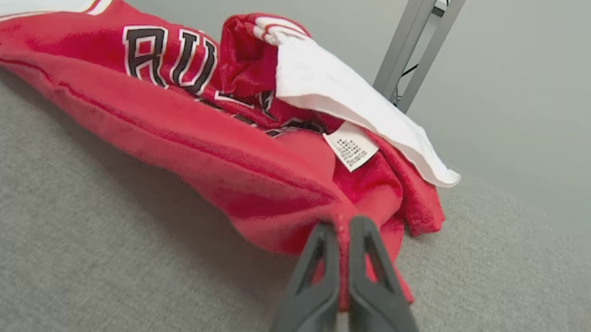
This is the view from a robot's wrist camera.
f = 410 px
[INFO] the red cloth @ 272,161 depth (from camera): 13.0 cm
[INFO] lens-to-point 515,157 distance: 61.0 cm
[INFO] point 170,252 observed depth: 18.3 cm
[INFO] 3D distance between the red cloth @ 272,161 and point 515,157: 59.1 cm
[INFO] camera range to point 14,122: 22.0 cm
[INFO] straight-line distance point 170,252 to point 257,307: 4.5 cm
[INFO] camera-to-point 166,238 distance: 18.9 cm
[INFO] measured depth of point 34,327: 14.5 cm
